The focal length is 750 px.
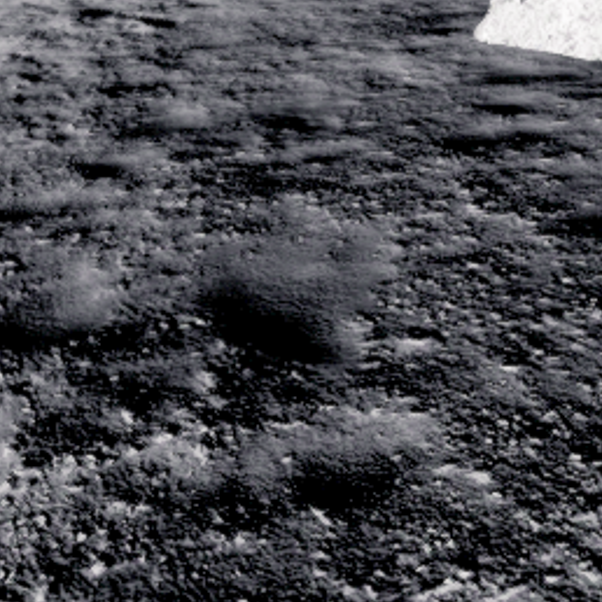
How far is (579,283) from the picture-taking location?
4.29 meters

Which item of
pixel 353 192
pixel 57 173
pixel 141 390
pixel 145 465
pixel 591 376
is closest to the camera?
pixel 591 376

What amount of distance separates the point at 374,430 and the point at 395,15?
10243mm

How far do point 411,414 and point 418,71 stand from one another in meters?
6.60

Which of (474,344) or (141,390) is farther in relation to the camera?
(141,390)

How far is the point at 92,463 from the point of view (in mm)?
3942

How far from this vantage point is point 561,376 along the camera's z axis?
3.65 meters

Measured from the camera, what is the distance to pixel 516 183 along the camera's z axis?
569cm

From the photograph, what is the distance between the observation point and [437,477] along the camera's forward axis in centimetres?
331

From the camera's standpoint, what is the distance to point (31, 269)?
598 centimetres

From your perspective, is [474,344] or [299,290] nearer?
[474,344]

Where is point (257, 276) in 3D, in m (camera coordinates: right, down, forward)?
(-0.26, -0.19, 5.19)

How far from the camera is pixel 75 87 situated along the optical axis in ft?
36.1

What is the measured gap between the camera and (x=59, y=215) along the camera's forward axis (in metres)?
6.86

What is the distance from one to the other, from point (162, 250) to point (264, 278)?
3.50 feet

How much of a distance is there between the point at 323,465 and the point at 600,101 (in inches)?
208

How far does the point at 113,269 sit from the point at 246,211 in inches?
43.7

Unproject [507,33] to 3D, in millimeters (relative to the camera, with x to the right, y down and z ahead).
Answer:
(2824, -3662, 9550)

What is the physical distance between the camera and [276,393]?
4065 mm

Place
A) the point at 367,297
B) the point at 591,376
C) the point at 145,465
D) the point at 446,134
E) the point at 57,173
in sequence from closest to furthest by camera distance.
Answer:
the point at 591,376
the point at 145,465
the point at 367,297
the point at 446,134
the point at 57,173

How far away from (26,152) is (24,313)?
3990 millimetres

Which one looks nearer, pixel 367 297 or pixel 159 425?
pixel 159 425

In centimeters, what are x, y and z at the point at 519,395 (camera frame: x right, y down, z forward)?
(106, 44, 361)
